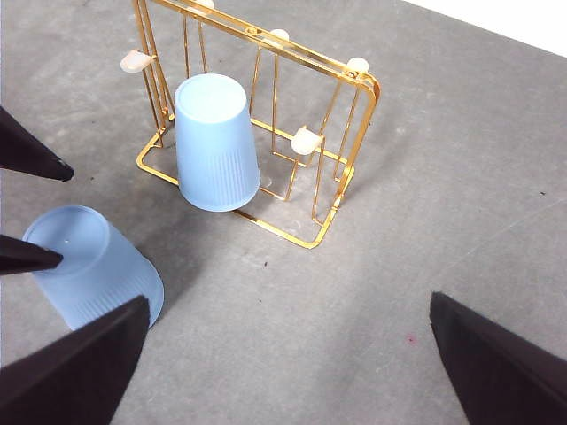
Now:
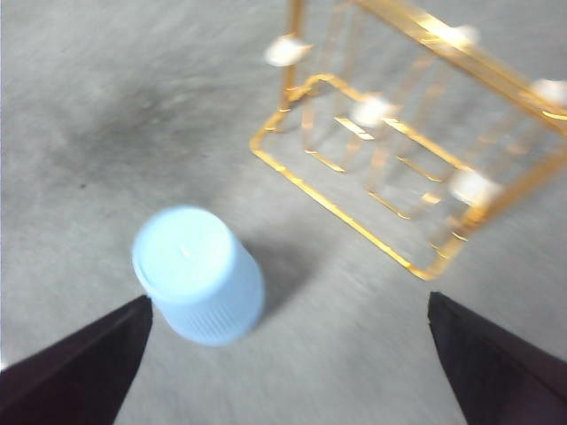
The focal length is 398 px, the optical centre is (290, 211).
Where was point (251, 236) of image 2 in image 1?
[145, 240]
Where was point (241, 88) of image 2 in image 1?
[122, 116]
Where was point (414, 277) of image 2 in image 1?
[300, 248]
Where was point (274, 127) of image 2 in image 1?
[158, 143]
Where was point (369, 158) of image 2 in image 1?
hidden
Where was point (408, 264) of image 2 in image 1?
[293, 238]
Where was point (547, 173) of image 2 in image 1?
[367, 125]
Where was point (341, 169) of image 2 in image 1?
hidden
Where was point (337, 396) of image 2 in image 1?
[245, 364]
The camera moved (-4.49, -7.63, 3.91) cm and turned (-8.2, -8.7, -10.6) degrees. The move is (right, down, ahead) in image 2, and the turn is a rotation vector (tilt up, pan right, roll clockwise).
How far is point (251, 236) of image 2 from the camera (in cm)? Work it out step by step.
Match in image 1: (145, 240)
Lens distortion: small
With the camera's turn undone = (145, 240) rotated by (8.2, 8.7, 10.6) degrees = (212, 162)
Shift in y = 162 - 236 = -74 px
Pixels from centre = 162 - 211 = -49 px
Depth = (focal length × move down - pixels from centre × move ahead) / shift = (398 × (-7.63) - (-49) × 3.91) / (-74) = (-3036.74 - (-191.59)) / (-74) = -2845.15 / (-74) = 38.4 cm
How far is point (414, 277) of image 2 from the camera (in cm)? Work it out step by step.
Match in image 1: (300, 248)
Lens distortion: small
With the camera's turn undone = (300, 248) rotated by (8.2, 8.7, 10.6) degrees = (359, 198)
Shift in y = 198 - 277 = -79 px
Pixels from centre = 198 - 211 = -13 px
Depth = (focal length × move down - pixels from centre × move ahead) / shift = (398 × (-7.63) - (-13) × 3.91) / (-79) = (-3036.74 - (-50.83)) / (-79) = -2985.91 / (-79) = 37.8 cm
